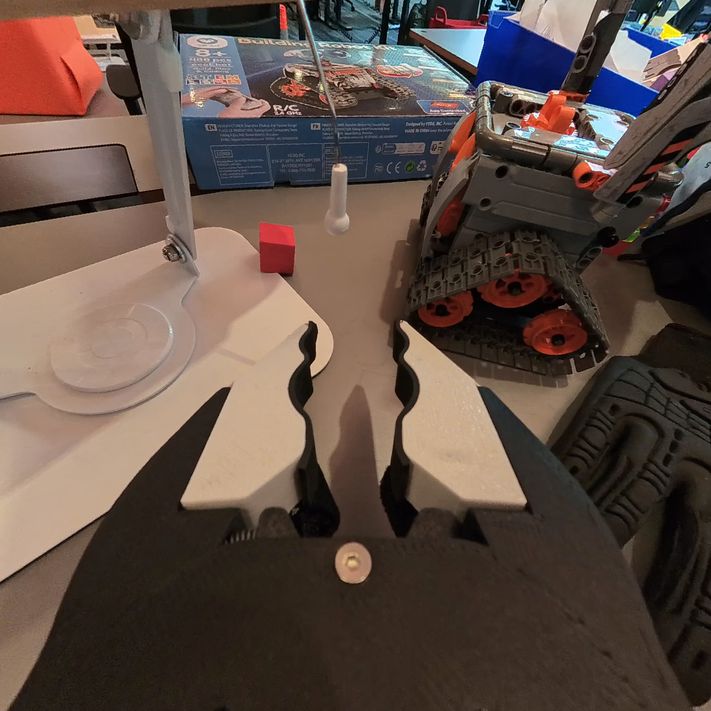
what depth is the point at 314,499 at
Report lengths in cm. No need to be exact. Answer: Around 15 cm.
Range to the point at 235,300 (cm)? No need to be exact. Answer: Roughly 21 cm.
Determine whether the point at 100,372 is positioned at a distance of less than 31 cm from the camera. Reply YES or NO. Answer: YES.
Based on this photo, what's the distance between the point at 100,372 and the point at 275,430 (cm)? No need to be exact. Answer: About 15 cm apart.
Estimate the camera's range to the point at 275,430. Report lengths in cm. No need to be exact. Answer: About 8 cm from the camera.
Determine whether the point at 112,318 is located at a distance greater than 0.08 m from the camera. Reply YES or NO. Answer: YES.
